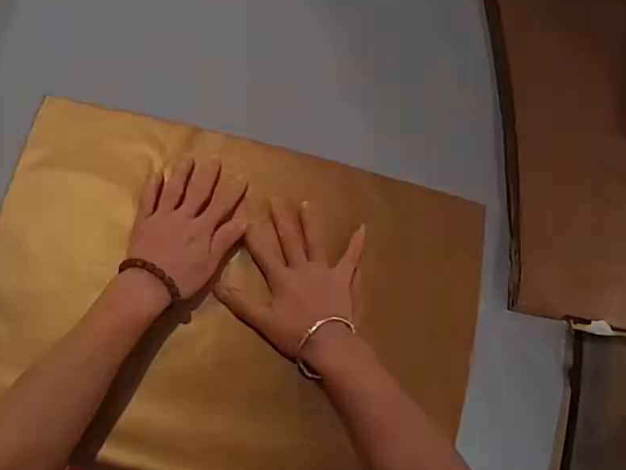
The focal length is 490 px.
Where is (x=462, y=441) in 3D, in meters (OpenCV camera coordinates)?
(0.166, 0.210, 0.465)

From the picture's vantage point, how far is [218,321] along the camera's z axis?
0.44 meters

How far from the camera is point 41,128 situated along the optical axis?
442 millimetres

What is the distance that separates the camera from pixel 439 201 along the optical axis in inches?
21.08

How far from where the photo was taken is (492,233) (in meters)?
0.54

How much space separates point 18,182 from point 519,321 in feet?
1.81

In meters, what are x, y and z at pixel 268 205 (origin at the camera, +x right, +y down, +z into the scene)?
(-0.044, -0.028, 0.477)

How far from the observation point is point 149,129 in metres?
0.47

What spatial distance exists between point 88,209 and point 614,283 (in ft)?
2.02

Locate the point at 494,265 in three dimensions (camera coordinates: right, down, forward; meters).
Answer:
(0.206, 0.033, 0.525)

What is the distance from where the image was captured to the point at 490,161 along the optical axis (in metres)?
0.57

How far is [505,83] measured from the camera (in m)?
0.60

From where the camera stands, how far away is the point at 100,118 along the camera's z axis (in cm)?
46.0

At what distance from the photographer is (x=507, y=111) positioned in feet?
1.94

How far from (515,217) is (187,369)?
15.70 inches
